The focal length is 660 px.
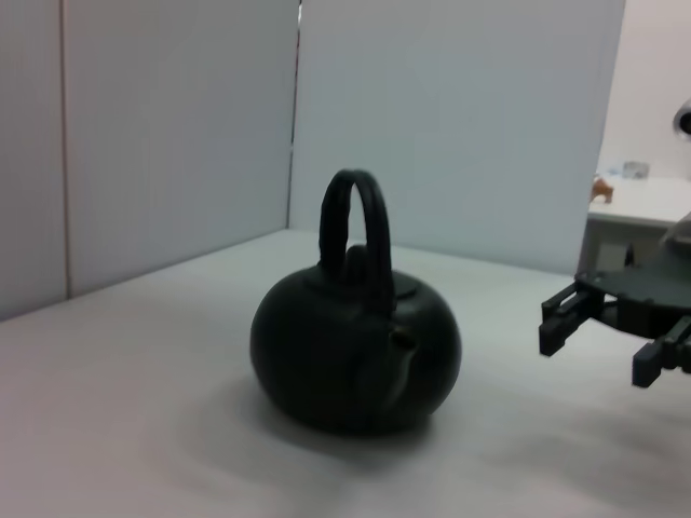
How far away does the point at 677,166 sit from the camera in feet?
7.761

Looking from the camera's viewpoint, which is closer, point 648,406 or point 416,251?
point 648,406

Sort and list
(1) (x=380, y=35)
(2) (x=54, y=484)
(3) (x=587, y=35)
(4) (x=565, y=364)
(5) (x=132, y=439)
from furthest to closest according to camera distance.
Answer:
(1) (x=380, y=35), (3) (x=587, y=35), (4) (x=565, y=364), (5) (x=132, y=439), (2) (x=54, y=484)

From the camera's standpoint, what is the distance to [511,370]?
50.8cm

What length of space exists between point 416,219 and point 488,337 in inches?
13.02

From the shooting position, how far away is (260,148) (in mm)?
838

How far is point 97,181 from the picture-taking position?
1.946 ft

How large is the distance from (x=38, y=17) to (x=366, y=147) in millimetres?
466

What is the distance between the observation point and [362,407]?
14.12 inches

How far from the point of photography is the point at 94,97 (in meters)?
0.568

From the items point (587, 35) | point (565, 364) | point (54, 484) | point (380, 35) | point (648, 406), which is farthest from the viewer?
point (380, 35)

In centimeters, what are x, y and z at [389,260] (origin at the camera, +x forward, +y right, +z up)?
(36.1, 2.8, 0.1)

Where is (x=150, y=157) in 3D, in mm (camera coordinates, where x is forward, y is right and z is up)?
(649, -184, 103)

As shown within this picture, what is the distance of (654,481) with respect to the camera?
37.1 centimetres

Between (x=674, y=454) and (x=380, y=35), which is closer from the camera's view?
(x=674, y=454)

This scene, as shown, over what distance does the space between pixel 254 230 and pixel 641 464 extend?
58.2cm

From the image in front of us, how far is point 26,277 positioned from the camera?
1.779 ft

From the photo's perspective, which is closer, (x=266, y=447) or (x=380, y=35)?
(x=266, y=447)

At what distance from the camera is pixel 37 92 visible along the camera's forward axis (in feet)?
1.686

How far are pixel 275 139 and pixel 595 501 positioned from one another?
0.633 m

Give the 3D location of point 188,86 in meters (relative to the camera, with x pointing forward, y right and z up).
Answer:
(0.682, -0.154, 0.181)

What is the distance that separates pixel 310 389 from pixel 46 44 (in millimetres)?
350

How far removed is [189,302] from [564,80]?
1.645ft
